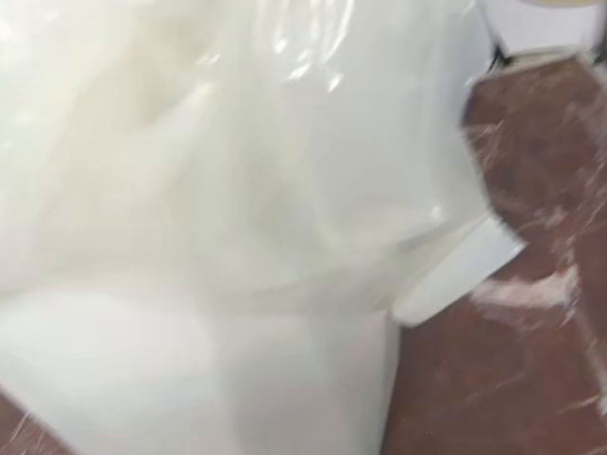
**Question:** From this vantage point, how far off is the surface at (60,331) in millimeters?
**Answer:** Around 165 mm.

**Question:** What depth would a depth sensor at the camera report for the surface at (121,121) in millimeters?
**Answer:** The surface at (121,121) sits about 112 mm away.

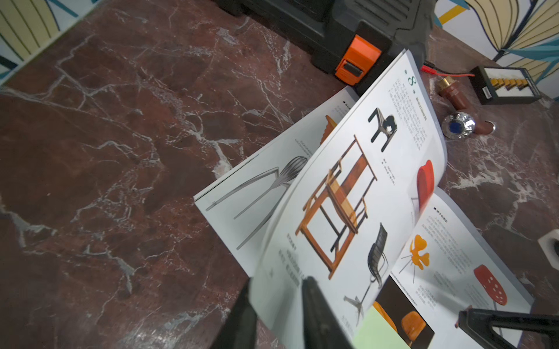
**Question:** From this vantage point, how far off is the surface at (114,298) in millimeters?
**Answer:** Around 164 mm.

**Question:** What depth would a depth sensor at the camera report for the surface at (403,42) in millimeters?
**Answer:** The surface at (403,42) sits about 224 mm away.

